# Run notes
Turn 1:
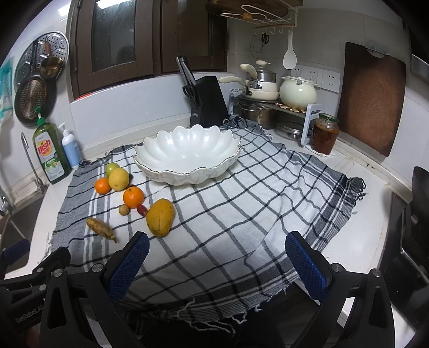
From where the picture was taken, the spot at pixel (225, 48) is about 657 mm away.
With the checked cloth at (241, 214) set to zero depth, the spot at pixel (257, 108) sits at 330 mm.
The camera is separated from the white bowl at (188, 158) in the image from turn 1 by 478 mm.
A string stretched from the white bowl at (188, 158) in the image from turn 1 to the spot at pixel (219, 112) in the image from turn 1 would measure 311 mm.
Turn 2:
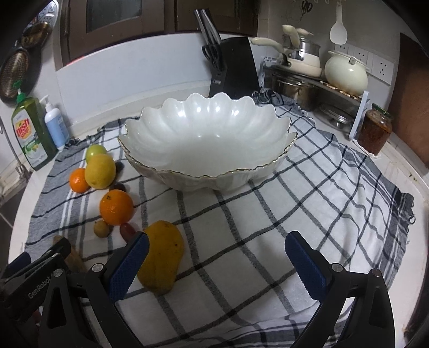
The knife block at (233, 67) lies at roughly 403 mm from the camera.
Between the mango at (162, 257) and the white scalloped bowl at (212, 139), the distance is 244 mm.
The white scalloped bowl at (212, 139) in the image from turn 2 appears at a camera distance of 319 mm.
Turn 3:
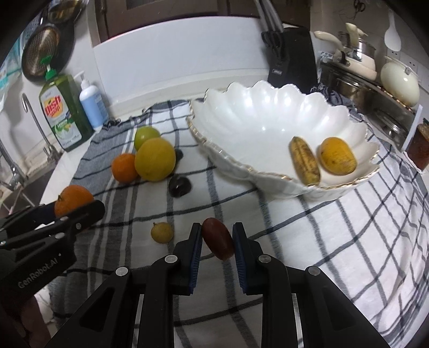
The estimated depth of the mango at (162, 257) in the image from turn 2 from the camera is 135 mm.
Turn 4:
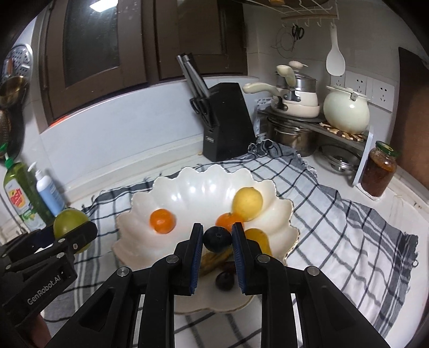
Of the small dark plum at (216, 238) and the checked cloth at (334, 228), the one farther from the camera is the checked cloth.
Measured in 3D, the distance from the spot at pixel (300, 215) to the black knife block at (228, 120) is 304 mm.
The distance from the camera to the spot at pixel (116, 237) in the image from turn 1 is 259 mm.
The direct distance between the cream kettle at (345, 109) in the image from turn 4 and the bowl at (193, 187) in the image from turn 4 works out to 452 mm.
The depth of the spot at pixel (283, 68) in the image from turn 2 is 441 mm.
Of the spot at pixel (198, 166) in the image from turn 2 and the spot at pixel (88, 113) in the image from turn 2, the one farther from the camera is the spot at pixel (88, 113) in the image from turn 2.
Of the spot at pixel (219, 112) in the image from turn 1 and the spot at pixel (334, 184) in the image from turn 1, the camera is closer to the spot at pixel (334, 184) in the image from turn 1.
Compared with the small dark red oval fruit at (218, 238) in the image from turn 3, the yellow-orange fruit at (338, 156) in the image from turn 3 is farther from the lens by 57 mm.
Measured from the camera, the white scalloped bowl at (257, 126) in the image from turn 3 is 283 mm away.
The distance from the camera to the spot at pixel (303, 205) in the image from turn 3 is 177 mm.
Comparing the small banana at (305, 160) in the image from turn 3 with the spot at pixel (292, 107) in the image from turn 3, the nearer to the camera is the small banana at (305, 160) in the image from turn 3.
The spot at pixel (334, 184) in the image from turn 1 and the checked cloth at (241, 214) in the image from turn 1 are 296 mm apart.
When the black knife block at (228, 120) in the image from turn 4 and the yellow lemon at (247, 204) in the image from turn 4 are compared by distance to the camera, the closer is the yellow lemon.
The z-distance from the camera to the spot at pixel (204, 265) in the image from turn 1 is 232 mm.
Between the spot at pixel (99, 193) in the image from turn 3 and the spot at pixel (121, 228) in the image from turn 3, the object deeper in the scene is the spot at pixel (99, 193) in the image from turn 3.
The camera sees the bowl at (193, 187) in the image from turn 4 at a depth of 345 mm.
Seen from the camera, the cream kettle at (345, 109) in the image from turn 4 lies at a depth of 313 mm.
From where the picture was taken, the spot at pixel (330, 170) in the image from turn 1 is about 422 mm away.
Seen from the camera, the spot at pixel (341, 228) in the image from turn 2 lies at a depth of 181 mm.
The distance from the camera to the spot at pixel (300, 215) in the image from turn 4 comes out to 307 mm.
